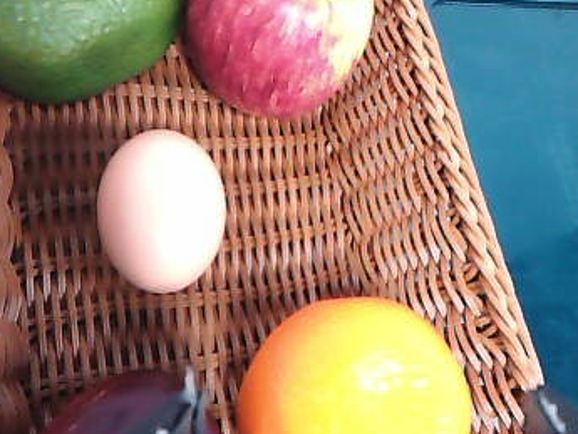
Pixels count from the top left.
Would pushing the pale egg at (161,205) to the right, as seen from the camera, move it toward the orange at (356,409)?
yes
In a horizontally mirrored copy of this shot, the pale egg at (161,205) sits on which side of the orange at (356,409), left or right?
right
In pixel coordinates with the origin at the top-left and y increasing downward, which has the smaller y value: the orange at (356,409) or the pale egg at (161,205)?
the pale egg
